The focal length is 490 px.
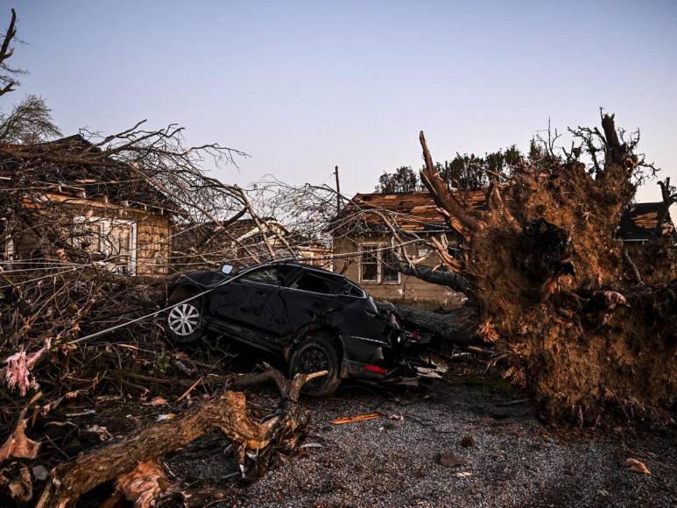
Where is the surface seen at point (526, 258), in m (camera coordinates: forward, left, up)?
(5.59, -2.17, -0.06)

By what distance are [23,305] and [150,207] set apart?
2246mm

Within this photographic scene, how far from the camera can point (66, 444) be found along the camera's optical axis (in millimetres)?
4090

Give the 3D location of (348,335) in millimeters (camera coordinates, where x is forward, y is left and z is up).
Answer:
(5879, -117, -981)

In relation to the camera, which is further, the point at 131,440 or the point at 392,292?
the point at 392,292

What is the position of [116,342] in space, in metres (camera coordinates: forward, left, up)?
(6.27, 2.87, -1.15)

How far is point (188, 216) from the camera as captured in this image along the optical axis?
22.4ft

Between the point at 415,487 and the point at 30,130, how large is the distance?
24455 mm

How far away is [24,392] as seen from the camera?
4152 millimetres

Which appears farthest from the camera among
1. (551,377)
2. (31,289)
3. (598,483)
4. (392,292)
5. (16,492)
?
(392,292)

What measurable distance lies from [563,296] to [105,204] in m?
6.21

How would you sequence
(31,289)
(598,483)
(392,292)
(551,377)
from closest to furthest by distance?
(598,483) → (551,377) → (31,289) → (392,292)

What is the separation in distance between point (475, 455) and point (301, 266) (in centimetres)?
332

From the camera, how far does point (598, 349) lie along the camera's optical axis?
17.9 feet

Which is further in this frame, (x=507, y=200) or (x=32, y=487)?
(x=507, y=200)

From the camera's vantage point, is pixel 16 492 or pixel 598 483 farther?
pixel 598 483

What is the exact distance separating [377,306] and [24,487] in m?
4.16

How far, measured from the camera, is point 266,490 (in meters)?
3.57

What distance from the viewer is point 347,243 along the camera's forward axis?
13.1m

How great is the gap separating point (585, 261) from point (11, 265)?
7918mm

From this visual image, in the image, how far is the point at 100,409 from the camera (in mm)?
5320

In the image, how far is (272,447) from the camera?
161 inches

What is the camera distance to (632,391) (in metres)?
5.41
